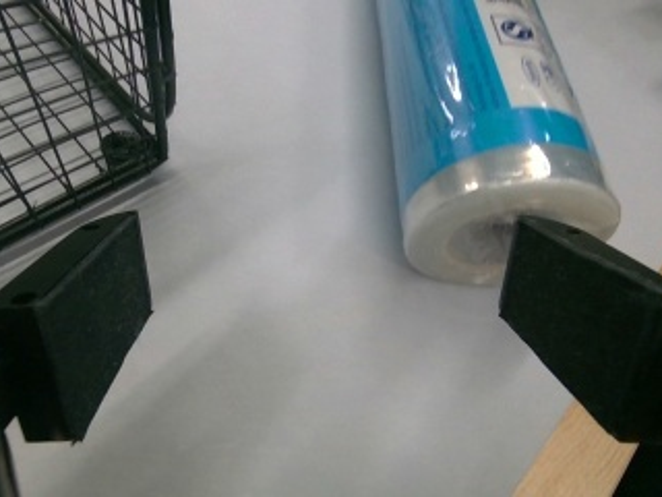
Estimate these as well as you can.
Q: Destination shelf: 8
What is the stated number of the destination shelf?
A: The destination shelf is number 8.
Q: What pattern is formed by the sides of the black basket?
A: An open grid
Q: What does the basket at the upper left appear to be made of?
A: The basket appears to be made of black metal wire.
Q: Give the depth of the spot at pixel <499, 92> relative to the camera. Use mm.
A: 135 millimeters
Q: camera to the spot at pixel <474, 137> distance pls
Use mm.
A: 130 millimeters
Q: Of the roll near <487, 135> and the spot at pixel <313, 112>, which one is farther from the camera?
A: The spot at pixel <313, 112>
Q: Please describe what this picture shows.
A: The picture shows two black gripper fingers above a pale surface, with a roll in blue and clear packaging, part of a black basket and a piece of light wood nearby.
